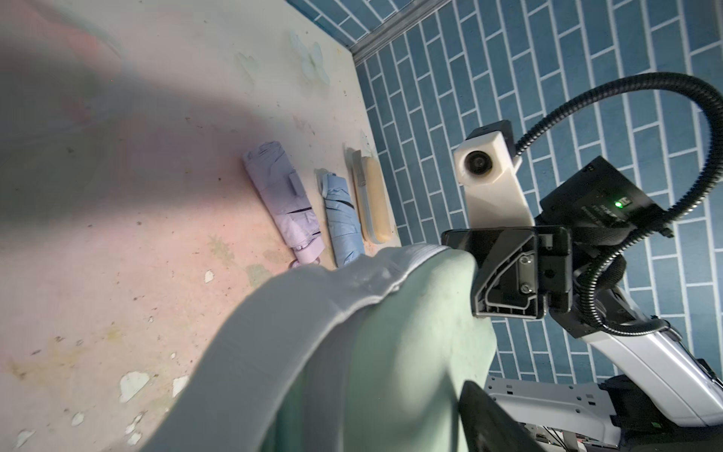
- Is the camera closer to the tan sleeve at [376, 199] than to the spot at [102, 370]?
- no
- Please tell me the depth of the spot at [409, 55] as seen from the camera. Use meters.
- 0.659 m or so.
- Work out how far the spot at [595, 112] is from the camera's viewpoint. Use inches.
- Roughly 20.3 in.
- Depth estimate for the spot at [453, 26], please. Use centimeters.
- Its depth is about 60.0 cm.
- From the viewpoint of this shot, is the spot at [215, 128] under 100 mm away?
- no
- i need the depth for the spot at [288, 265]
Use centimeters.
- I'd say 35.4 cm.
